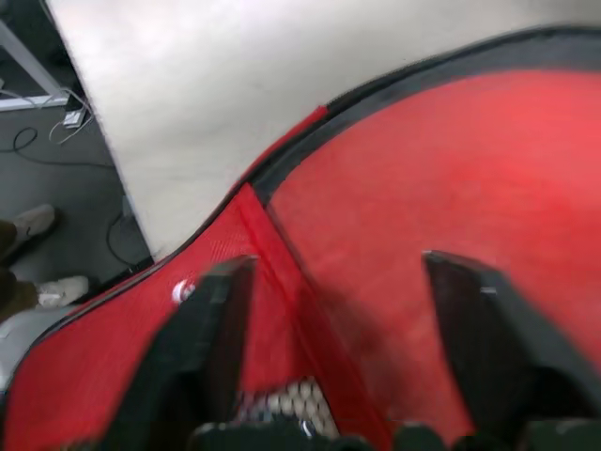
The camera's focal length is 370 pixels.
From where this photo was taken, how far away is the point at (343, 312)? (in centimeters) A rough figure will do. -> 13
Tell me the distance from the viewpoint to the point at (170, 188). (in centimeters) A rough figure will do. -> 19
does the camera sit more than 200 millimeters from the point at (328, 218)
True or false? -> false
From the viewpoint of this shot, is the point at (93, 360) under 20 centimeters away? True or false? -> true
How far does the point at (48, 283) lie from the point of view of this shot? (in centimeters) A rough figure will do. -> 90
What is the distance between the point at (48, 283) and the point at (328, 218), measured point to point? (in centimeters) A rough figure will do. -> 98
